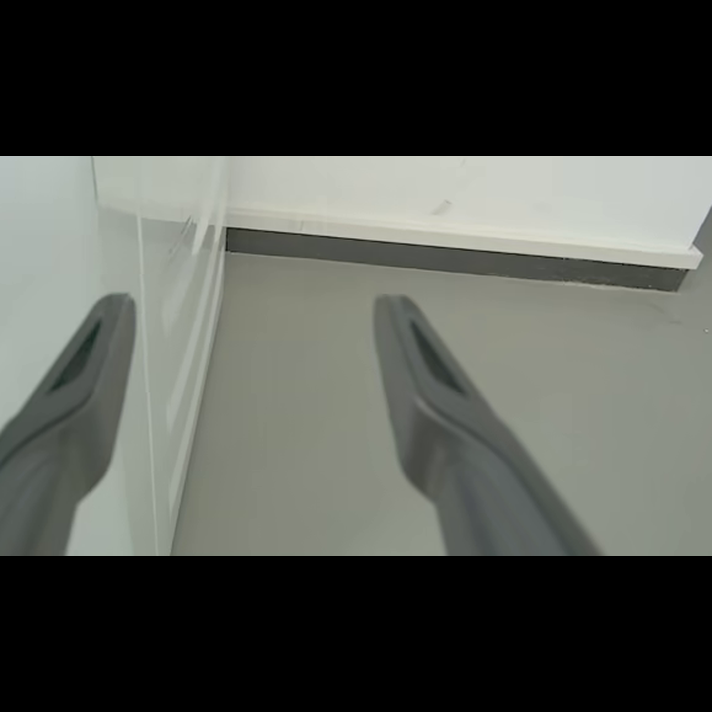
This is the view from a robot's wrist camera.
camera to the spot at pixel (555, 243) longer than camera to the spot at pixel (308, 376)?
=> Yes
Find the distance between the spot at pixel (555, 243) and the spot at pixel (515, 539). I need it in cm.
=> 89.7 cm
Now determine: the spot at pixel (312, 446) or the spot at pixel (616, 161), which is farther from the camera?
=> The spot at pixel (616, 161)
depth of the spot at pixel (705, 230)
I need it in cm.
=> 115.7 cm
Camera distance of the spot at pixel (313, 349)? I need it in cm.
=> 78.7 cm
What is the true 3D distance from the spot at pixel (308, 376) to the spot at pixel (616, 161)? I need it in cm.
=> 50.2 cm
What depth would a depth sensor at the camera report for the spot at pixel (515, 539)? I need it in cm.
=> 7.6 cm
